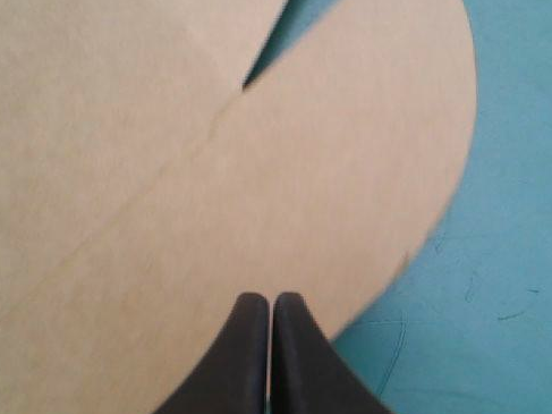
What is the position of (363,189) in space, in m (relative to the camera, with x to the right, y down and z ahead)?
(0.039, -0.008, 0.248)

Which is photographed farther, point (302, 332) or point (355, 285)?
point (355, 285)

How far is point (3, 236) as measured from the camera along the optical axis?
0.807ft

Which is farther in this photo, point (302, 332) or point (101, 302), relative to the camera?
point (101, 302)

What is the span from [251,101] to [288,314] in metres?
0.164

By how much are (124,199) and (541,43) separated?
199mm

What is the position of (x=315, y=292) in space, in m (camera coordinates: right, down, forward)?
(0.017, 0.036, 0.242)

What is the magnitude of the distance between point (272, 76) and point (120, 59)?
0.071 m

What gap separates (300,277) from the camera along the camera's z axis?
24.3cm

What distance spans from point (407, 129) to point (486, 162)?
3.7 centimetres

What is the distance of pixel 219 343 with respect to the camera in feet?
0.314

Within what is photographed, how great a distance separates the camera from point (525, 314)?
241mm

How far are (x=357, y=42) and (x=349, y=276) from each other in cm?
10.7

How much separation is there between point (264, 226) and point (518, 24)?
147 millimetres

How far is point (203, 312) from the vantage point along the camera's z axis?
24.0cm

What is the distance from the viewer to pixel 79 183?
0.249m

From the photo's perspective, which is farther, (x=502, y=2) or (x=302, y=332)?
(x=502, y=2)

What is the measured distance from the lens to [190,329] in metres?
0.239

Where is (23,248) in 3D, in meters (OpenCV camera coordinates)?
(-0.111, 0.018, 0.245)

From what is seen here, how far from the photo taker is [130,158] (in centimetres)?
25.1

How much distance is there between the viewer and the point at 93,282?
0.795ft
